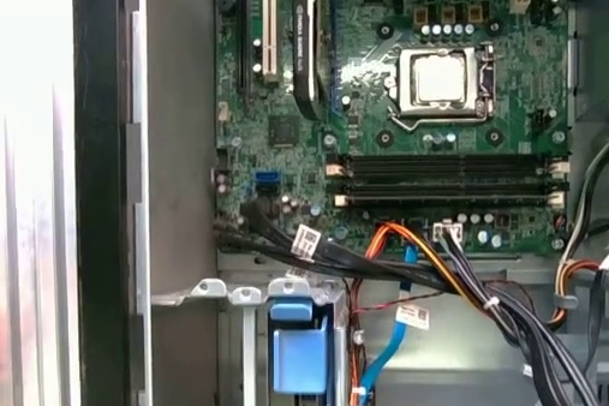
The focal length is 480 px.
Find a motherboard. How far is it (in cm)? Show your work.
Position in the image: (437, 111)
Edge pixels: (218, 115), (568, 115)
Size in the image = 568 − 218 = 350 px
Real size ≈ 24.1 cm
Depth = focal length × real size / size in the image = 480 × 24.1 / 350 = 33.1 cm
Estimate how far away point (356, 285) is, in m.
0.285
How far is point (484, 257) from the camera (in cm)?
33.7
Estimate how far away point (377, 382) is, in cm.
35.5
